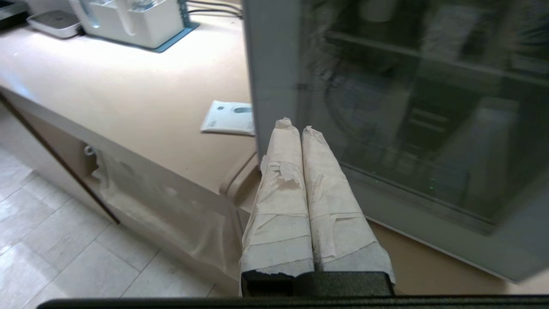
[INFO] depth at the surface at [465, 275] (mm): 361
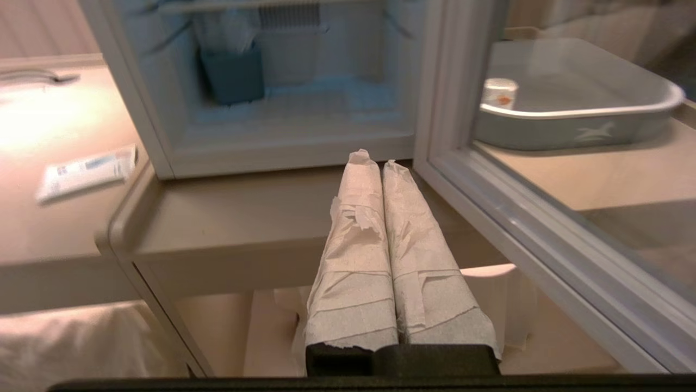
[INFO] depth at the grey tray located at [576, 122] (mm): 500
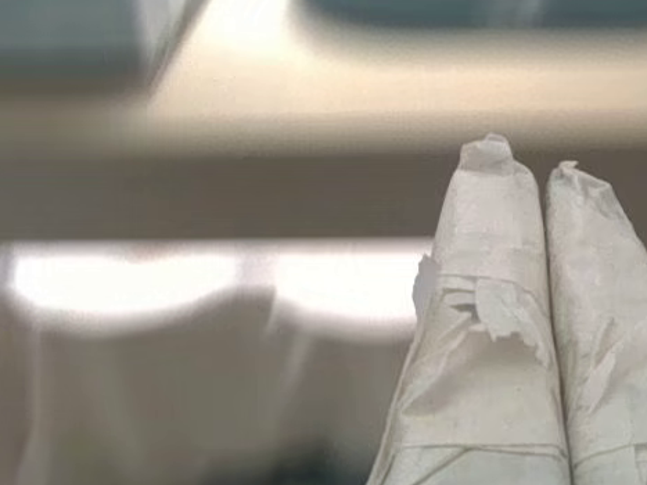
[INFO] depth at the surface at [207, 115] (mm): 583
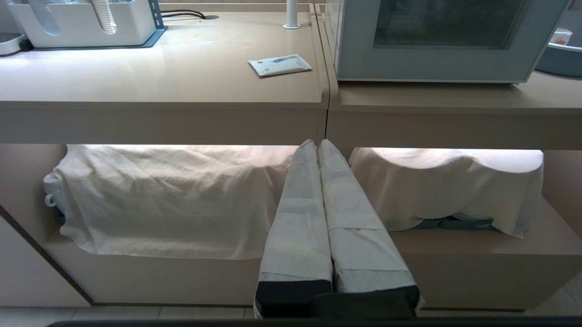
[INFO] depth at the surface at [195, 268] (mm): 935
